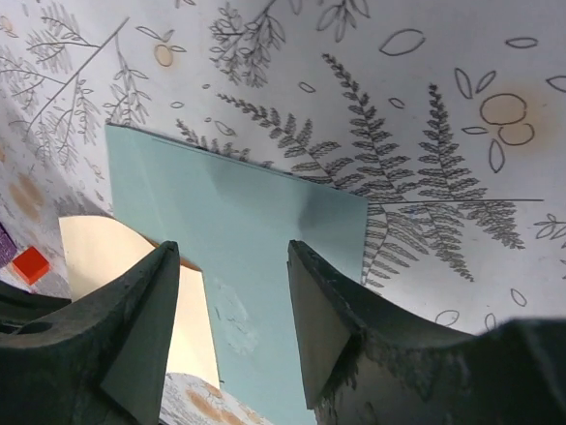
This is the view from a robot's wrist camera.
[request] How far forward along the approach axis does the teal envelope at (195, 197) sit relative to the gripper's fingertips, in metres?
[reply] Around 0.038 m
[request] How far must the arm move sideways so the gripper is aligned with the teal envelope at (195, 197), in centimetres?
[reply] Left: 1.7 cm
